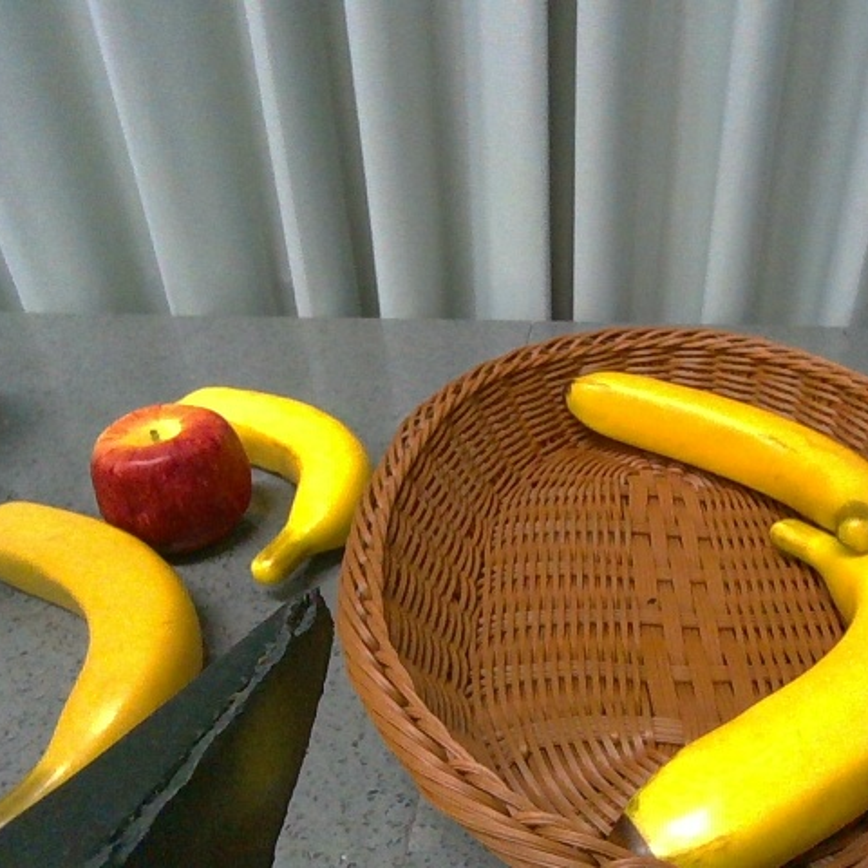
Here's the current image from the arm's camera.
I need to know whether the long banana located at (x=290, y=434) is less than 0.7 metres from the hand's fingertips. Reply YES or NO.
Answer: YES
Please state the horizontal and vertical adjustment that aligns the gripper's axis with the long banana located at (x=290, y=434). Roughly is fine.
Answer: left by 0.15 metres / down by 0.12 metres
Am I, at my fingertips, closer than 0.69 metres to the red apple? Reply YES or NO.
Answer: YES
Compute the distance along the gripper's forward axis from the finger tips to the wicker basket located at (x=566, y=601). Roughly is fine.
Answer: ~0.16 metres
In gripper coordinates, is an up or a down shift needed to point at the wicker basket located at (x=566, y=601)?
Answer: down
